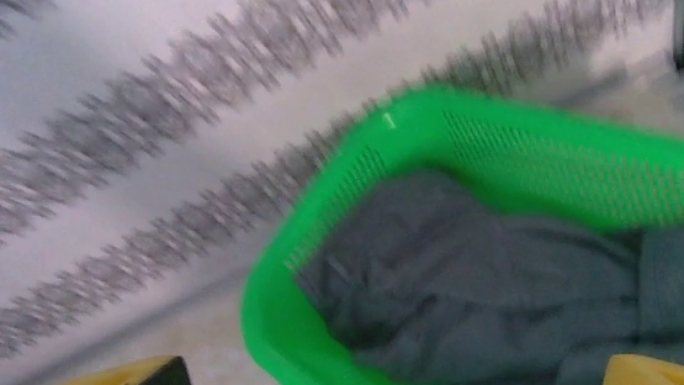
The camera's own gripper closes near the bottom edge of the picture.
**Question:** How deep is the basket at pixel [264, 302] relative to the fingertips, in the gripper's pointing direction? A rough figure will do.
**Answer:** It's 24 cm.

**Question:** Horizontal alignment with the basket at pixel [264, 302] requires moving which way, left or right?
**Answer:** That's left.

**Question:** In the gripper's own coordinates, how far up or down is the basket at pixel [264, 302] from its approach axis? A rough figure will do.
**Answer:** For the arm to point straight at the basket at pixel [264, 302], its up/down shift in the end effector's frame is 17 cm down.

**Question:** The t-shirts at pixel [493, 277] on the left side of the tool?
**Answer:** no

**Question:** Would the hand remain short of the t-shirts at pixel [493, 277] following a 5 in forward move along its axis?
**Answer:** yes

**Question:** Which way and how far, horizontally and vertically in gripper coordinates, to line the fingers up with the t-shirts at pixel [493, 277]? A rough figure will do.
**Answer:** Move the gripper 8 cm to the right and 14 cm down.

